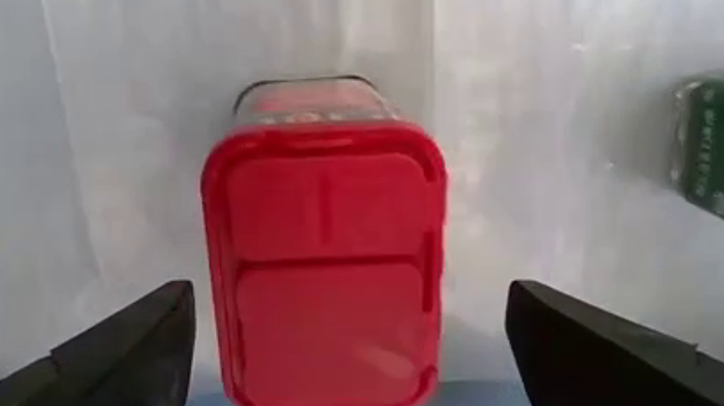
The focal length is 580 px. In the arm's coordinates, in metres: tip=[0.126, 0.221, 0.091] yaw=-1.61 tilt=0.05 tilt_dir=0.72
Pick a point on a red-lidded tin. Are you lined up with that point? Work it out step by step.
Red-lidded tin: at (324, 170)
Where the gripper would land: (350, 290)
Gap right in the picture ≈ -0.005 m
Gap up in the picture ≈ 0.025 m
Picture right, in the arm's axes = (cos(yaw), sin(yaw)) = (cos(-1.61), sin(-1.61)) = (-0.039, -0.999)
Picture up, in the arm's axes = (-sin(yaw), cos(yaw)) = (0.999, -0.039)
Move = gap right * picture right + gap up * picture up = -0.005 * (-0.039, -0.999) + 0.025 * (0.999, -0.039) = (0.025, 0.004) m
Target = tip + move = (0.126, 0.221) + (0.025, 0.004) = (0.151, 0.225) m
Distance to move = sqrt(0.025^2 + 0.004^2) = 0.025 m
Lined up (within 0.02 m)? 0.025 >= 0.02, so no
